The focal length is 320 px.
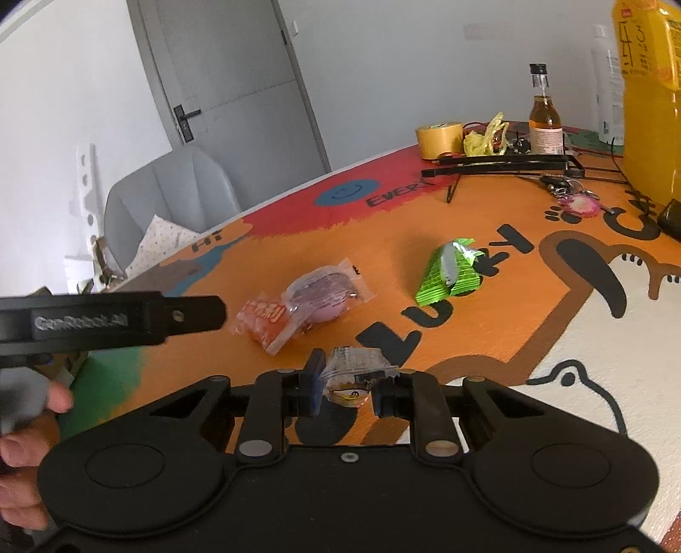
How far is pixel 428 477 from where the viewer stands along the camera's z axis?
0.05 m

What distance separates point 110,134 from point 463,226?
6.252ft

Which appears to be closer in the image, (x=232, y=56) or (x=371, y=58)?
(x=371, y=58)

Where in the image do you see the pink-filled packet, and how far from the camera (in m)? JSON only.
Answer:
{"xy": [326, 294], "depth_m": 0.212}

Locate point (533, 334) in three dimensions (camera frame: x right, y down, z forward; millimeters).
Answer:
(107, 31, 163)

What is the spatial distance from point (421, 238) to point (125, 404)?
297 mm

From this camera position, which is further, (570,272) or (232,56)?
(232,56)

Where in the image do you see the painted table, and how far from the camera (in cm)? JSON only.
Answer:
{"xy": [553, 332], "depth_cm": 15.8}

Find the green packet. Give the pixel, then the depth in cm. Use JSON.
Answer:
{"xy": [449, 279], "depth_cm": 19.3}

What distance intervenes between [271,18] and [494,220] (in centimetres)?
198.4

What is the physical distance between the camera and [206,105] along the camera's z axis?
4.850ft

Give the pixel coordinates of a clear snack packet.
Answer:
(354, 371)

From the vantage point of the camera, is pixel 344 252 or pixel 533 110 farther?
pixel 533 110

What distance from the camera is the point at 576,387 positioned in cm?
12.6

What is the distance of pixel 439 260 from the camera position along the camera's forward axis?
0.20 metres

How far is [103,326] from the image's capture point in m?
0.08

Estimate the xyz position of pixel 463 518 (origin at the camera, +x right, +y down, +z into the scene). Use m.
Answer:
(0.018, 0.037, 0.038)

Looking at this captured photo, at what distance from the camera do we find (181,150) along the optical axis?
912 millimetres

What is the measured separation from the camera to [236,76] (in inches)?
58.43

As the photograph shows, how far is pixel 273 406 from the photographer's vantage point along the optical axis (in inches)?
2.87

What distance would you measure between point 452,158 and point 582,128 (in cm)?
44.3
